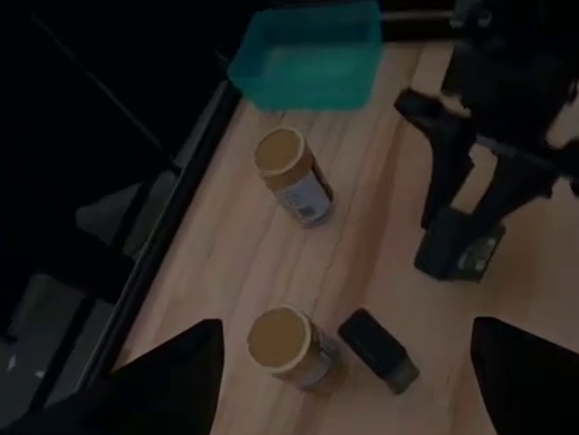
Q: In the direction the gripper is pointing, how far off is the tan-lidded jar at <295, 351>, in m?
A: 0.225 metres
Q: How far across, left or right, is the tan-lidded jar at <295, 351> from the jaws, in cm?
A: 2.2 centimetres left
